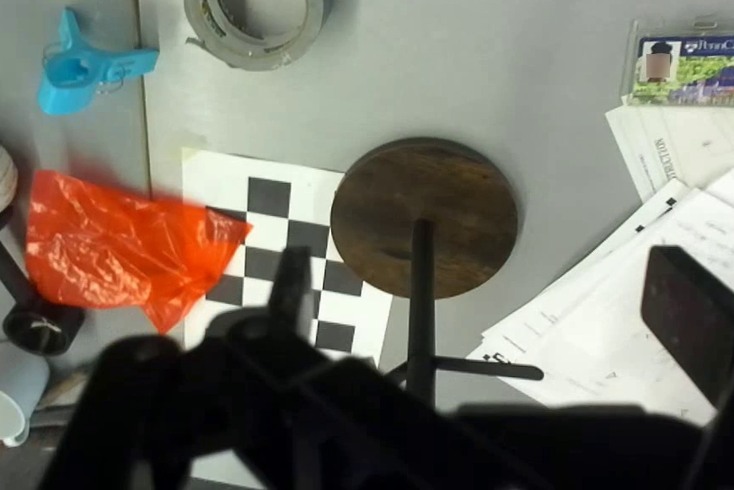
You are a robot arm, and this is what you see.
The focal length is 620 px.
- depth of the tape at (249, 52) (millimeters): 463
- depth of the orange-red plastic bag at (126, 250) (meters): 0.595
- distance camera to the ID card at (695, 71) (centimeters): 46.6
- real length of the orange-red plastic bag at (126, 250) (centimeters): 18.4
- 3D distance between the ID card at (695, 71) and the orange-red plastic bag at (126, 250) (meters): 0.515
